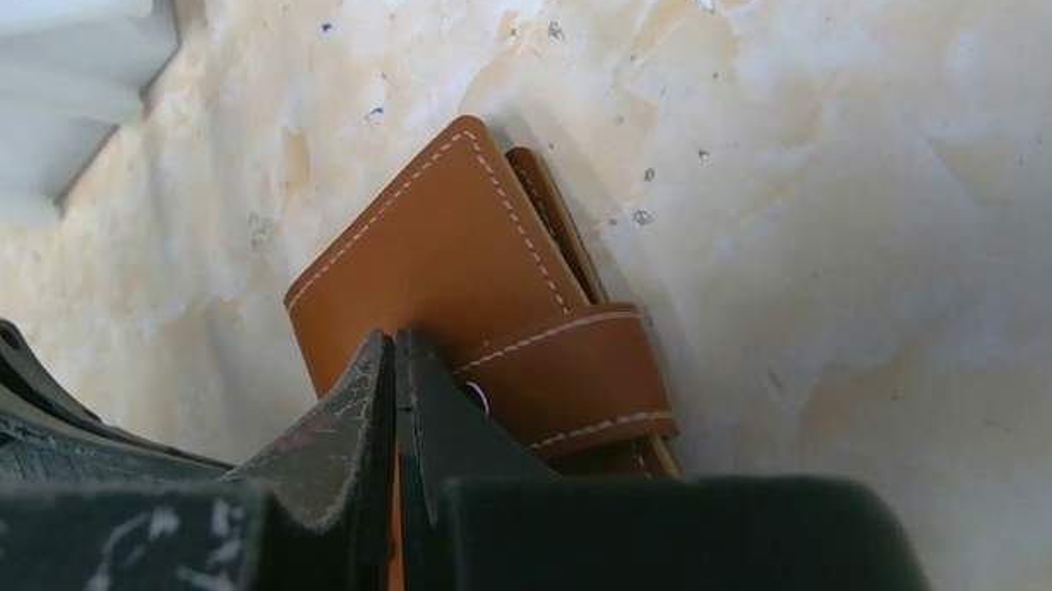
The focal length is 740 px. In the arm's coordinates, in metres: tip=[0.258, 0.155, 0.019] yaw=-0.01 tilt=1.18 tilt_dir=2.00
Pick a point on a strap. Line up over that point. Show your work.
Strap: at (567, 381)
Going straight down, the gripper lands at: (462, 342)
Offset right in the image ≈ 0.039 m
Offset up in the image ≈ -0.005 m
Image right, in the arm's axes = (cos(yaw), sin(yaw)) = (cos(-0.01), sin(-0.01)) = (1.000, -0.010)
Image up, in the arm's axes = (-sin(yaw), cos(yaw)) = (0.010, 1.000)
Move = offset right × image right + offset up × image up = 0.039 × (1.000, -0.010) + (-0.005) × (0.010, 1.000) = (0.039, -0.005) m
Goal = tip + move = (0.258, 0.155) + (0.039, -0.005) = (0.297, 0.150) m
Distance to move = √(0.039² + (-0.005)²) = 0.039 m
Already lined up (within 0.02 m)? 0.039 ≥ 0.02, so no
